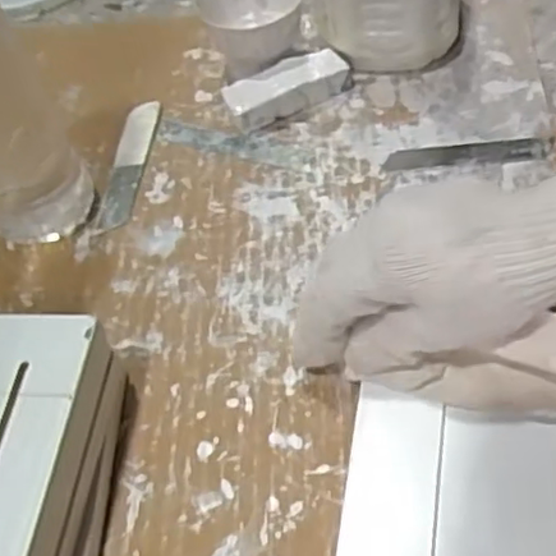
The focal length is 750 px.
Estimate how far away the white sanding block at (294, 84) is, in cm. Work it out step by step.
Endpoints: (230, 112), (346, 61)
Physical size ~ 7.7 cm
Apparent size = sqrt((346 - 230)**2 + (112 - 61)**2) = 127 px
Depth = focal length * physical size / apparent size = 750 * 7.7 / 127 = 45.5 cm
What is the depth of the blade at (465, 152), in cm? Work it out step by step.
Endpoints: (384, 162), (550, 147)
Physical size ~ 9.6 cm
Apparent size = sqrt((550 - 384)**2 + (162 - 147)**2) = 167 px
Depth = focal length * physical size / apparent size = 750 * 9.6 / 167 = 43.1 cm
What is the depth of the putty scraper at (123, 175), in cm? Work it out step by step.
Endpoints: (150, 101), (108, 232)
Physical size ~ 8.1 cm
Apparent size = sqrt((150 - 108)**2 + (232 - 101)**2) = 138 px
Depth = focal length * physical size / apparent size = 750 * 8.1 / 138 = 44.0 cm
